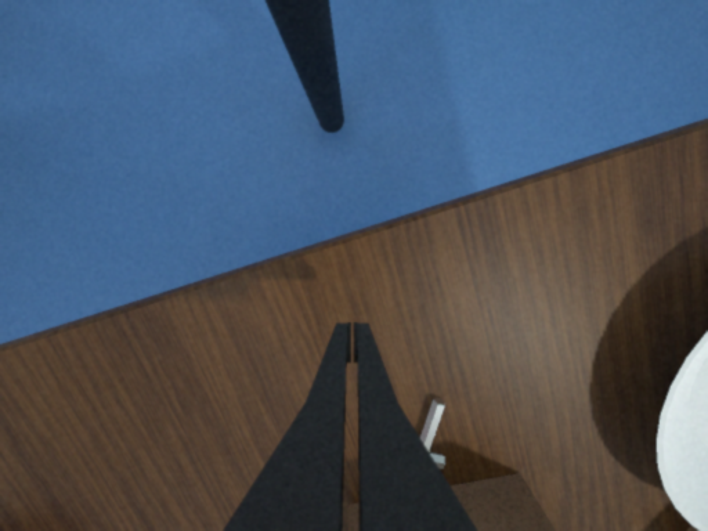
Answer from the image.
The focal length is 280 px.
Depth estimate for the hex key @ (x=430, y=429), please. Roughly is fine.
153 millimetres.
Which is farther away in this picture, the spot at (x=585, y=394) or the spot at (x=259, y=190)?
The spot at (x=259, y=190).
how far between the hex key @ (x=430, y=429) and the spot at (x=259, y=190)
Roughly is fine.
1018 millimetres.
Guess how far the spot at (x=11, y=282) is from the lens. Roughly is fine.
1100 millimetres.
I want to know how far the spot at (x=671, y=380) is from the camera. Roughly is fine.
154 millimetres.
What's the camera depth reading for the spot at (x=58, y=64)? Roughly is fine.
941 millimetres.
